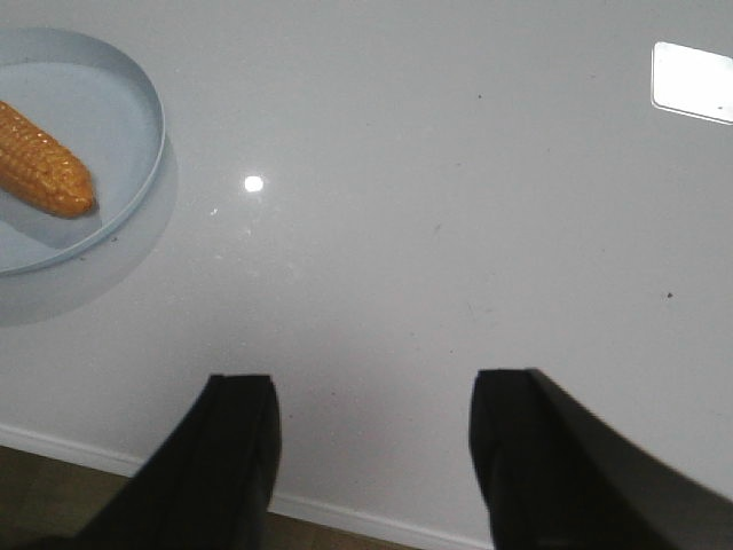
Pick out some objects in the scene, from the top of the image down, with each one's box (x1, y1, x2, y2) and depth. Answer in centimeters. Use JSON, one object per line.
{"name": "light blue plate", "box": [0, 29, 165, 275], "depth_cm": 39.1}
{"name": "orange corn cob", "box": [0, 101, 95, 218], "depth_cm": 32.0}

